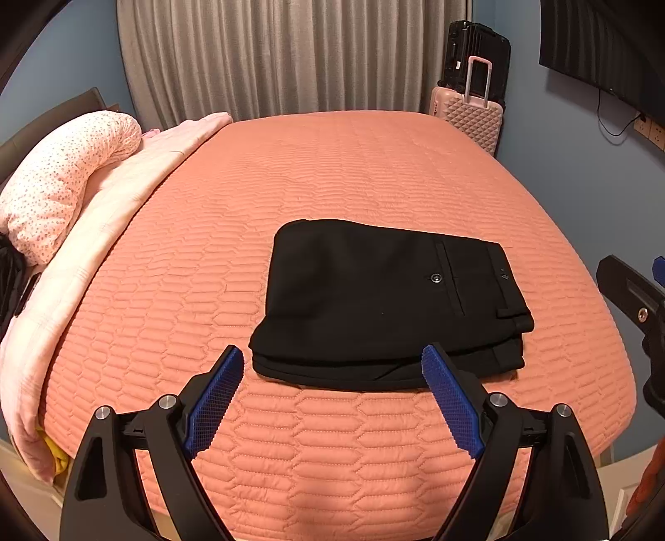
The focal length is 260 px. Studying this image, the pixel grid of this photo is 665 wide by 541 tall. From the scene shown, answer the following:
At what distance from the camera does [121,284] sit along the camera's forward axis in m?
0.37

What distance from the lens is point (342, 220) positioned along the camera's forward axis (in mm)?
421

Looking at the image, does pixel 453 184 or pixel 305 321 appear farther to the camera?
pixel 453 184

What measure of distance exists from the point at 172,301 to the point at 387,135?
831mm

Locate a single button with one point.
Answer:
[435,277]

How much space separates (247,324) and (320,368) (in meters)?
0.12

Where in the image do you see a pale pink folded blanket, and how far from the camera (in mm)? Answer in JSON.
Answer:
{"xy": [125, 187], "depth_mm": 552}

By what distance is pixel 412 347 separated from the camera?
0.25 metres

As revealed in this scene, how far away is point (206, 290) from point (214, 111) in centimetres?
164.5

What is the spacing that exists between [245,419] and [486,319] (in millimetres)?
296

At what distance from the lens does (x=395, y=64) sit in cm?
116.3

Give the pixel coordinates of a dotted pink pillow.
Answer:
(62, 187)

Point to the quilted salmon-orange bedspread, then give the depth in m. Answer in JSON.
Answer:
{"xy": [333, 166], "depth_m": 0.613}

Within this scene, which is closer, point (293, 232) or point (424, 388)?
point (424, 388)

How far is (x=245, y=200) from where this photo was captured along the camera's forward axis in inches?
20.29

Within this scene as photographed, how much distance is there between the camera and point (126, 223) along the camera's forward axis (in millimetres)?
470

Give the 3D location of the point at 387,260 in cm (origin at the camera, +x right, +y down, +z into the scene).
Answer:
(7.6, -2.7, 36.6)

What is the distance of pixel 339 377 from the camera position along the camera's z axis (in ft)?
0.83

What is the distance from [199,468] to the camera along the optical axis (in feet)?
0.63

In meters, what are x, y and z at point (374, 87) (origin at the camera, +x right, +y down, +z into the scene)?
(0.262, -1.247, 1.323)
